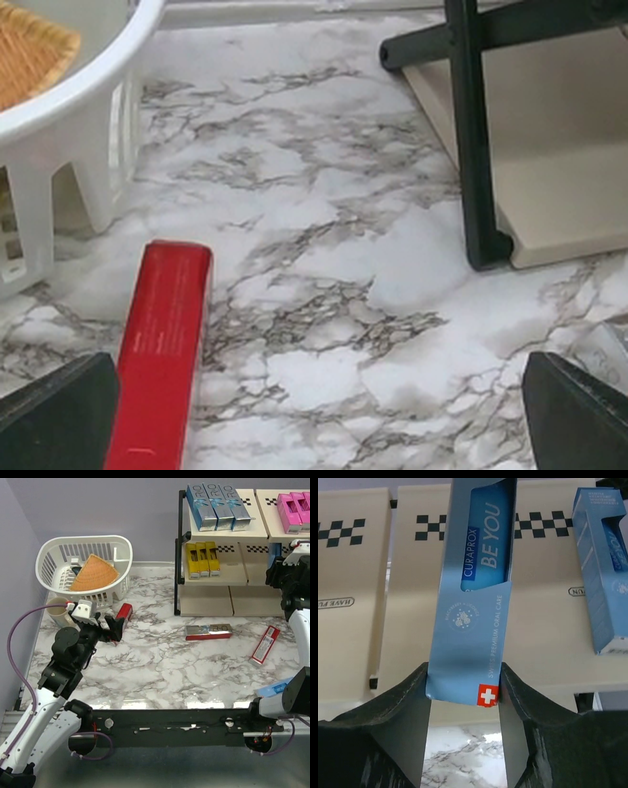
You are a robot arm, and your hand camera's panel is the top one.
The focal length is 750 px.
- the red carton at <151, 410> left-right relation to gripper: Left.
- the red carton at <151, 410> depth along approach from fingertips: 11 cm.
